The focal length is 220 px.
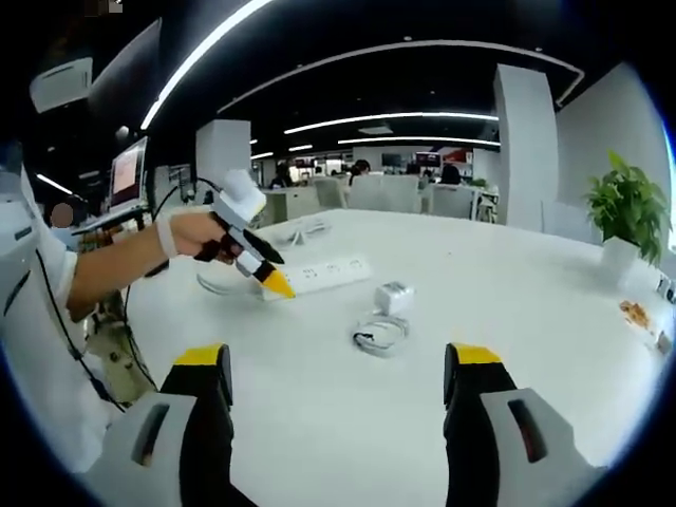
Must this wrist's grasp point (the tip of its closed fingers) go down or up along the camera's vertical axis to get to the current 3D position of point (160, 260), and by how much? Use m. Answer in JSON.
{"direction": "up", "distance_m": 0.044}

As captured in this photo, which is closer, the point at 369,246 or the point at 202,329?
the point at 202,329

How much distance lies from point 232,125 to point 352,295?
5.612m

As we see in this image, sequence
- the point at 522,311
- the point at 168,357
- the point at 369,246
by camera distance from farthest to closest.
the point at 369,246 > the point at 522,311 > the point at 168,357

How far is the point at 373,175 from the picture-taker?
139.8 centimetres

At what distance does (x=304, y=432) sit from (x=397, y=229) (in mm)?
731

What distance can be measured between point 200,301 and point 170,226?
5.81 inches

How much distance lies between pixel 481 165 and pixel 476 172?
22.0cm

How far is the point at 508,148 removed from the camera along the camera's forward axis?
186.7cm

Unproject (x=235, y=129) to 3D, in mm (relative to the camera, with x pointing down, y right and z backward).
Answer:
(-2977, -2460, -4363)

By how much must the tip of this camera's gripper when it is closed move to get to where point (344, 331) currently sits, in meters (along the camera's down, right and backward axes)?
(0.044, -0.002, -0.145)

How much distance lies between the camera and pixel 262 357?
225 mm

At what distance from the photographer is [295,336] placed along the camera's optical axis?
0.263 meters

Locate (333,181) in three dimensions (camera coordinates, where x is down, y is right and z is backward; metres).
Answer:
(-0.767, -0.044, -2.293)

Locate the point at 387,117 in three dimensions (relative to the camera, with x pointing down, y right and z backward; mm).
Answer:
(-3150, 1156, -4418)

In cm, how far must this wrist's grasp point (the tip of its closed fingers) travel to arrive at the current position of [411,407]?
10.3

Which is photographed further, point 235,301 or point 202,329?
point 235,301

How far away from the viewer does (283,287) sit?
1.048ft

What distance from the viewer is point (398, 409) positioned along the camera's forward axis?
0.512 ft

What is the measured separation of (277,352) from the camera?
23.5 centimetres

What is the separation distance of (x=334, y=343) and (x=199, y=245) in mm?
241

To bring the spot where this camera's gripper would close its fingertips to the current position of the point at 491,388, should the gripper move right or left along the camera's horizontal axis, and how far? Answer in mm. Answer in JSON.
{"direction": "right", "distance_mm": 47}

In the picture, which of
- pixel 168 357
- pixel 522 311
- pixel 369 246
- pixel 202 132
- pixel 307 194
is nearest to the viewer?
pixel 168 357

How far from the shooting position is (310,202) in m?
3.172

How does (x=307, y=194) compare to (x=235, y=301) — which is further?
(x=307, y=194)

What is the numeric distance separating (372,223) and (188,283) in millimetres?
700

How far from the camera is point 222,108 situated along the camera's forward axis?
361.1 cm
